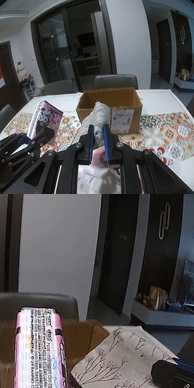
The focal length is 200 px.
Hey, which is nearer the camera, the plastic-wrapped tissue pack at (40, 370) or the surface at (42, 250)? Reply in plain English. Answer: The plastic-wrapped tissue pack at (40, 370) is the nearer one.
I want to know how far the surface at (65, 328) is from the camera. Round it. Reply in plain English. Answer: It's 0.4 m away.
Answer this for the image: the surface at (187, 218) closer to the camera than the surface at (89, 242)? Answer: nope
